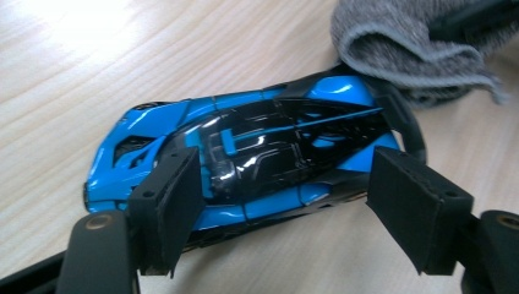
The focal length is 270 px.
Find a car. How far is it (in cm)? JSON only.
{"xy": [285, 137], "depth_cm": 11.7}
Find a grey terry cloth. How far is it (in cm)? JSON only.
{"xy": [435, 69], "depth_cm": 13.3}
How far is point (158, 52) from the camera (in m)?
0.170
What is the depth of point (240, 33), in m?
0.186
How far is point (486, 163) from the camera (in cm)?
16.4
